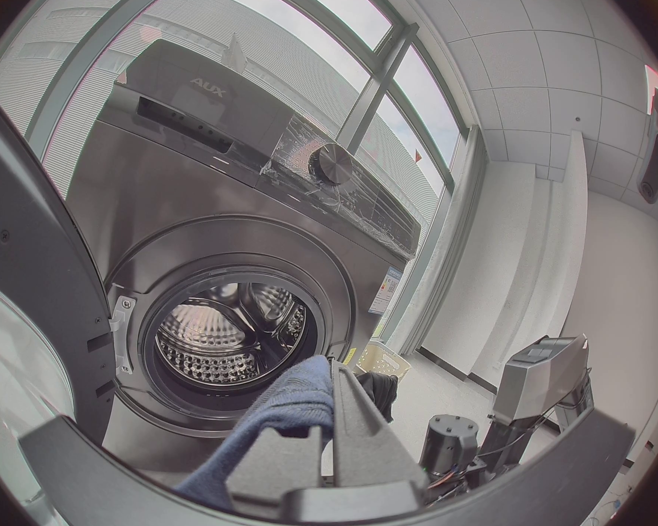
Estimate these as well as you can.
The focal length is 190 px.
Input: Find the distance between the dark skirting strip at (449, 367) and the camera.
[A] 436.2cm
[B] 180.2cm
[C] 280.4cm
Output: B
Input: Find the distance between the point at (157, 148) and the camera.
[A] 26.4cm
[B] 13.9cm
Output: B
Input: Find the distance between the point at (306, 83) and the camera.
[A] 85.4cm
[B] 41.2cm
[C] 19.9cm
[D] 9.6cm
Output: A
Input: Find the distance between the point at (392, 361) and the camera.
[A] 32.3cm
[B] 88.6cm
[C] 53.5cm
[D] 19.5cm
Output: B
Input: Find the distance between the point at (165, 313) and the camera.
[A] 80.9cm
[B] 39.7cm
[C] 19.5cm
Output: C
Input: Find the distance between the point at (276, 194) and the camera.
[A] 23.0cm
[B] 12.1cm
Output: A
